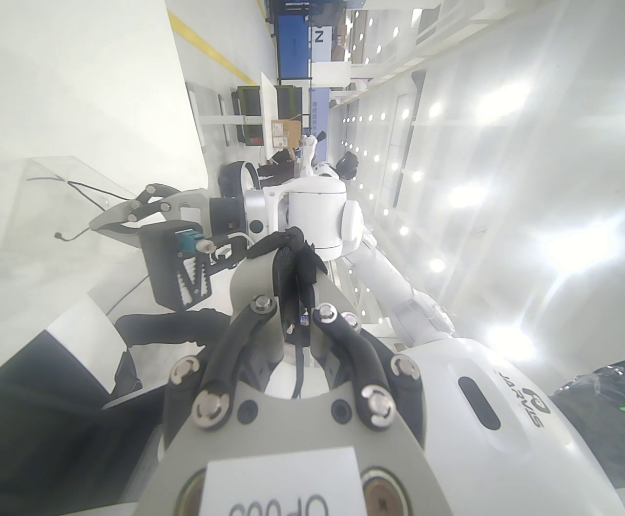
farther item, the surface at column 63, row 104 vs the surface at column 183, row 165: the surface at column 183, row 165
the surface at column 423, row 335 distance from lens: 52 centimetres
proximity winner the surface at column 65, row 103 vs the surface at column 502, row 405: the surface at column 65, row 103
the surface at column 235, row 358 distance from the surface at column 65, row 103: 36 centimetres
